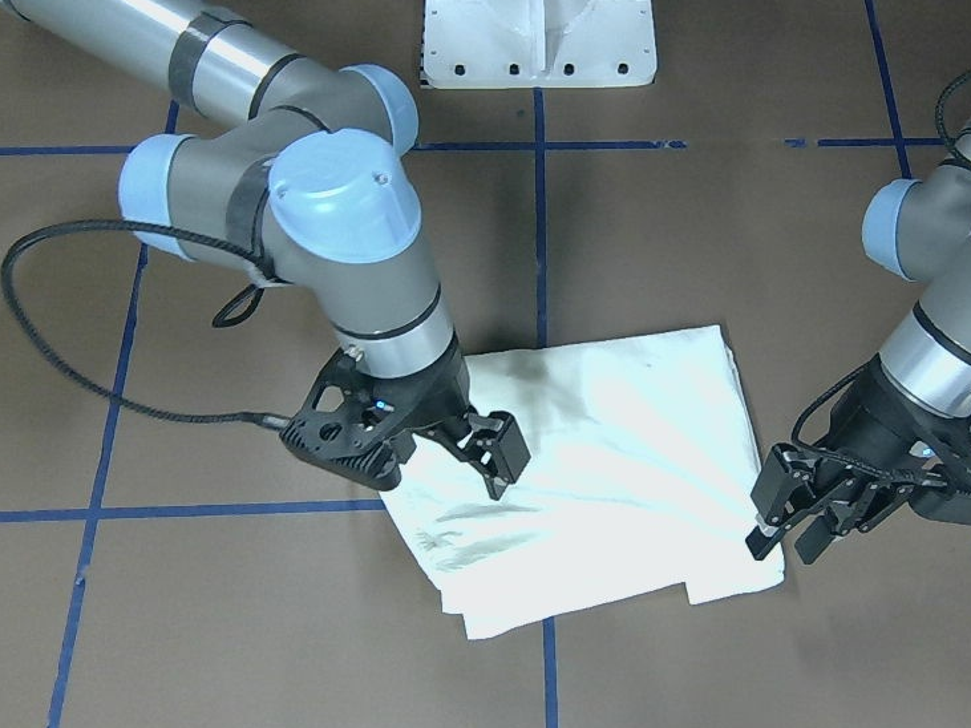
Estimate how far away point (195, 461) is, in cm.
83.8
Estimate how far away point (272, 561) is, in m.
0.797
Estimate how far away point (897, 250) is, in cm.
73.7
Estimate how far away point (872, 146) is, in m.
1.017
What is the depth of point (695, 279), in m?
0.939
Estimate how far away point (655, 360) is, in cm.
86.6
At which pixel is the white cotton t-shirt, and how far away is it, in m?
(643, 452), 0.823 m
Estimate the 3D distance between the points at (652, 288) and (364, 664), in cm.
44.5
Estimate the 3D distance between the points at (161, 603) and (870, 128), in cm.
86.0
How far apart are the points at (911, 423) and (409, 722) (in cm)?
46.6
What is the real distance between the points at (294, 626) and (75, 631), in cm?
18.1
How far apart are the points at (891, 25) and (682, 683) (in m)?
0.798
